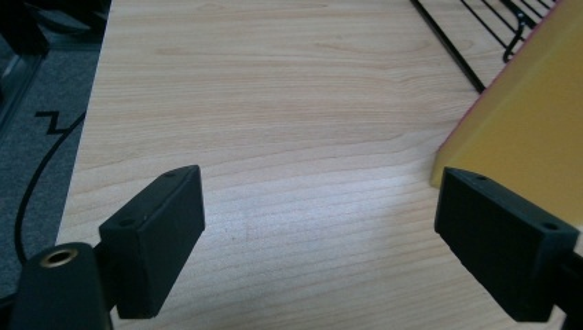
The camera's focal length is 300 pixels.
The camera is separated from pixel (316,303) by 5.1 in.
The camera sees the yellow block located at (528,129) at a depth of 4.8 in.
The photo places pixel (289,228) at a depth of 5.8 in.
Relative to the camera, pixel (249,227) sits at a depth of 5.7 in.
